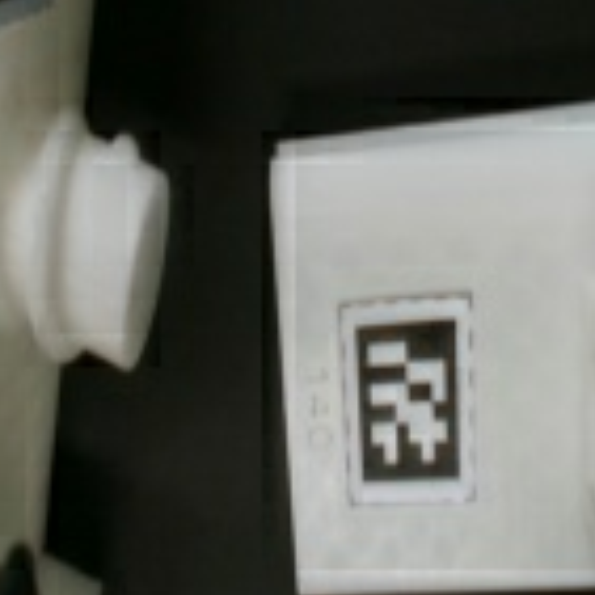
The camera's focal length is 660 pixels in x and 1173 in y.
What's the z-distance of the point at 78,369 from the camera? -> 15.5 centimeters.
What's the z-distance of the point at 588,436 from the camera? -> 12.2 centimeters.
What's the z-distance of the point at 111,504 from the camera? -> 16.1 centimeters.
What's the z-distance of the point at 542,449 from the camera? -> 12.9 centimeters.
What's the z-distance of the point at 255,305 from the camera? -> 14.6 centimeters.
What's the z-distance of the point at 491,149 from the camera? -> 12.0 centimeters.
